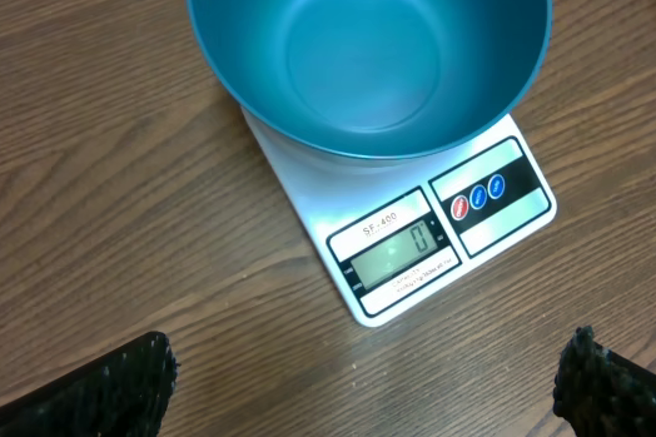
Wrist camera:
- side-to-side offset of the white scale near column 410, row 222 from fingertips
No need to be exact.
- 1in right to line up with the white scale.
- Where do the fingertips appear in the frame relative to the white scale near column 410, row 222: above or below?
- The fingertips appear below the white scale near column 410, row 222 in the frame.
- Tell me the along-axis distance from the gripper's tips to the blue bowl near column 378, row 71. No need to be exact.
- Approx. 7in.
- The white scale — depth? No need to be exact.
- It's 10in away.
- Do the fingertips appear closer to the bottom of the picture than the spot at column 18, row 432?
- No.
